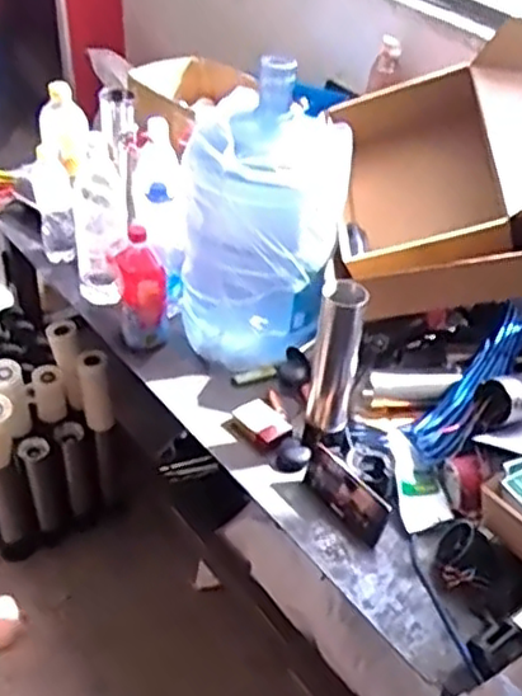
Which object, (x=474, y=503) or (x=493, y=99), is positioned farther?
(x=493, y=99)

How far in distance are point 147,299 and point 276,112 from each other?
37.5 cm

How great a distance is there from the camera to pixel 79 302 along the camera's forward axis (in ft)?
5.345

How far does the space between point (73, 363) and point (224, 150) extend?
0.691 metres

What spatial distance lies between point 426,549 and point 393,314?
39.2 centimetres

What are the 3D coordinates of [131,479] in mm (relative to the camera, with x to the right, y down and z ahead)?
(-289, 294, 1800)

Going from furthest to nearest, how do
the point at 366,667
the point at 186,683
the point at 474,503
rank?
1. the point at 186,683
2. the point at 366,667
3. the point at 474,503

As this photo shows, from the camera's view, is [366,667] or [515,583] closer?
[515,583]

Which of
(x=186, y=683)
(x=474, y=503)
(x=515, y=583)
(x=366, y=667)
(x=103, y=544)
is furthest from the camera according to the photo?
(x=103, y=544)

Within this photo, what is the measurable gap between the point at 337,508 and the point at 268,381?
31.8 centimetres

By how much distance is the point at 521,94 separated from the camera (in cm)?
145.4

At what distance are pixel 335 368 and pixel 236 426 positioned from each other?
8.36 inches

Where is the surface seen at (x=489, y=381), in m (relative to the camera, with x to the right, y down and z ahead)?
(0.357, 0.052, 1.233)

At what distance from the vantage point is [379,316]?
131.1cm

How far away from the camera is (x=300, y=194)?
1.270m

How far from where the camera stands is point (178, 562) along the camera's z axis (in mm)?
1752

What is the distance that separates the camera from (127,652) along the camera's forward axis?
165.6cm

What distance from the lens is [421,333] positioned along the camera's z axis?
144.7 centimetres

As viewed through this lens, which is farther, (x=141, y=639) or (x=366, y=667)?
(x=141, y=639)

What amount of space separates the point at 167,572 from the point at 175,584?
0.116 feet

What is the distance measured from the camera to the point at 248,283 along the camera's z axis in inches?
53.77

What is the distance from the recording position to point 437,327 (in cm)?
142.7

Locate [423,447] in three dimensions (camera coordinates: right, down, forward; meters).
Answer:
(0.253, 0.155, 1.229)
